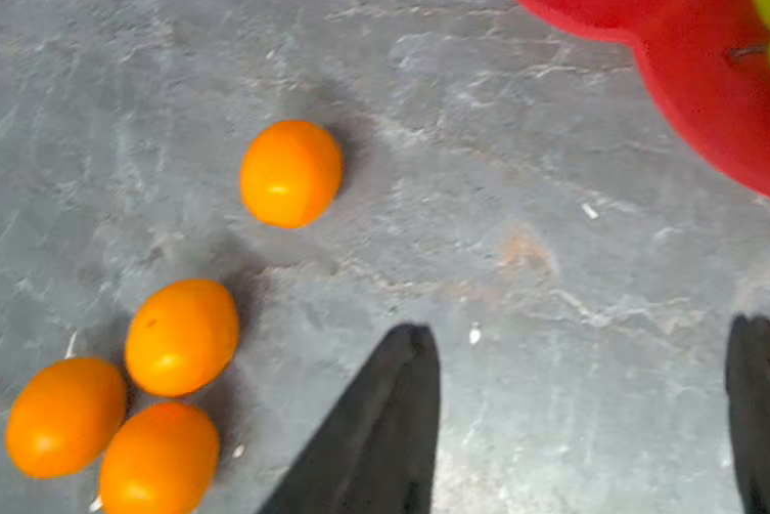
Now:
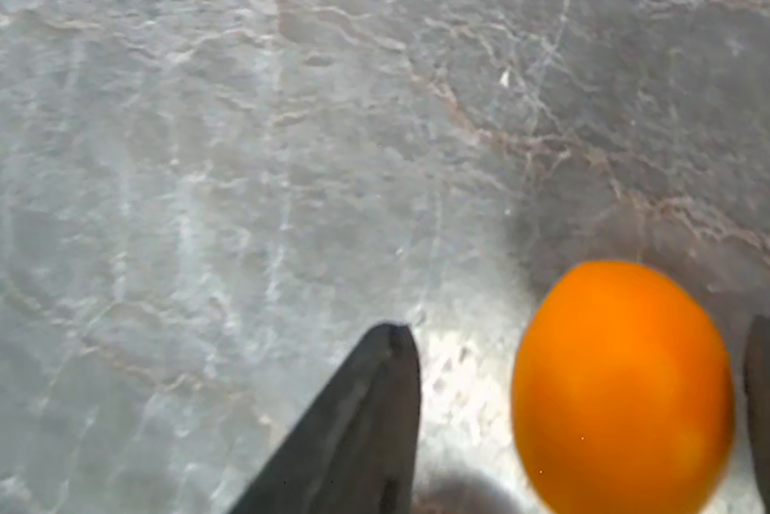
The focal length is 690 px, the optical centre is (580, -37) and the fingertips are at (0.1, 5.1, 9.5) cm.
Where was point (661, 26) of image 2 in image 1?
[336, 25]
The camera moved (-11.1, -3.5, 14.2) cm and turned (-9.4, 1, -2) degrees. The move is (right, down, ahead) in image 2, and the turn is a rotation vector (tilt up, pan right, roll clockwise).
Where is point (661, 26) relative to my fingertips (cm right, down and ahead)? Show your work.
Same point in image 1: (336, 25)
Lens distortion: small
With the camera's turn undone = (336, 25) rotated by (9.4, -1, 2) degrees = (322, -97)
Shift in x = 322 - 661 = -339 px
Pixels from centre = 322 - 580 = -258 px
Depth = (focal length × move right - pixels from centre × move ahead) / shift = (690 × (-11.1) - (-258) × 14.2) / (-339) = (-7659 - (-3663.6)) / (-339) = -3995.4 / (-339) = 11.8 cm
Right of the camera = (x - centre x) × depth / focal length = (661 - 580) × 11.8 / 690 = 1.4 cm
Down from the camera = (y - centre y) × depth / focal length = (26 - (-37)) × 11.8 / 690 = 1.1 cm
From the fingertips = (right, down, depth) - fingertips = (1.4, 1.1, 11.8) - (0.1, 5.1, 9.5) = (1.3, -4.0, 2.3) cm
Is that point where the fingertips would close? no
